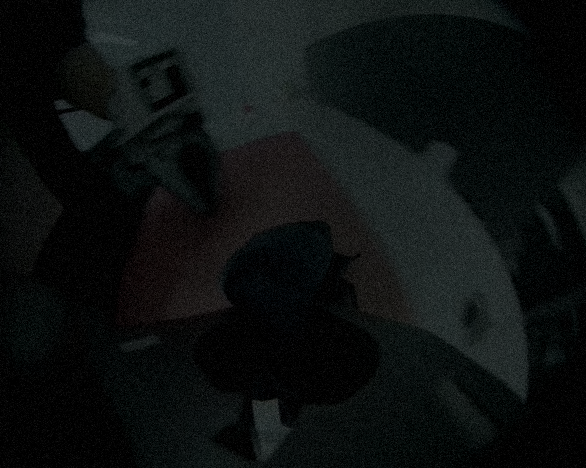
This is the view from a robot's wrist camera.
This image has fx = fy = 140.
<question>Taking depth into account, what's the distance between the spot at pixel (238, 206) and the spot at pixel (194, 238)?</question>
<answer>73 millimeters</answer>
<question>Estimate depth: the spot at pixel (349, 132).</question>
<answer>232 millimeters</answer>
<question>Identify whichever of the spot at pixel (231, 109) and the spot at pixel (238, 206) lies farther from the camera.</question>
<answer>the spot at pixel (231, 109)</answer>
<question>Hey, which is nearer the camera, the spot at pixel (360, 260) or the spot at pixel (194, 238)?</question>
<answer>the spot at pixel (360, 260)</answer>
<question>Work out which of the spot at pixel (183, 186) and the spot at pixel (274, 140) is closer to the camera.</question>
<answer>the spot at pixel (183, 186)</answer>
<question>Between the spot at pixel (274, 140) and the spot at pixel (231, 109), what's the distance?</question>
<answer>578 millimeters</answer>
